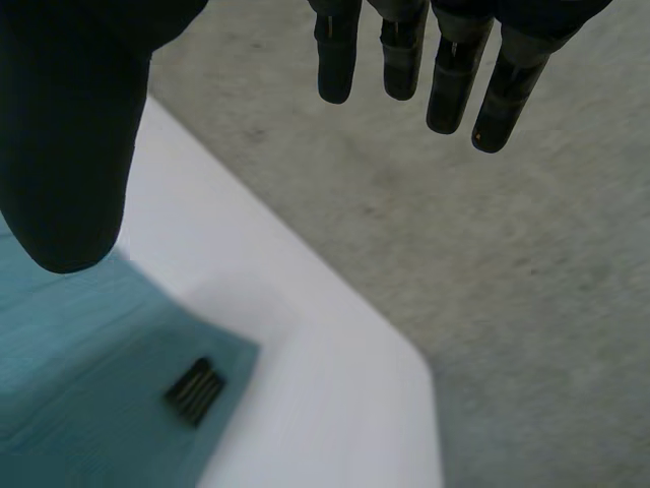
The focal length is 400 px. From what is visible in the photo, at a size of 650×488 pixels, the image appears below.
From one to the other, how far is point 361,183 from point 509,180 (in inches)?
8.06

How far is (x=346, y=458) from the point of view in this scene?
0.34 m

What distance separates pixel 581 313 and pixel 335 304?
35.9 centimetres

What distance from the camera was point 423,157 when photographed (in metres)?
0.56

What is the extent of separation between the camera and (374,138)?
56.9 centimetres

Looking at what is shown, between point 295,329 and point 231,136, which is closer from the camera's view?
point 295,329

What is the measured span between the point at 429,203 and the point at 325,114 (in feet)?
0.65

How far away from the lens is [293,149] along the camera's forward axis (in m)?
0.59

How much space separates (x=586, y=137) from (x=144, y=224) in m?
0.56

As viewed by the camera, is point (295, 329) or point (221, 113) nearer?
point (295, 329)

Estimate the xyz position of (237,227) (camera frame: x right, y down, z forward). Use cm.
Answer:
(-11.4, -1.8, 54.4)

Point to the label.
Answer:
(195, 390)

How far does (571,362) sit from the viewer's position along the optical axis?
1.964 ft

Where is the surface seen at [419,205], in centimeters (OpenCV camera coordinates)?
(14.3, -5.0, 58.1)

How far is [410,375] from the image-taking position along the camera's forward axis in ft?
1.80

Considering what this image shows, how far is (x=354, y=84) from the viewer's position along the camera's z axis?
0.56 m

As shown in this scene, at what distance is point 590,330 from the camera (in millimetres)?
581
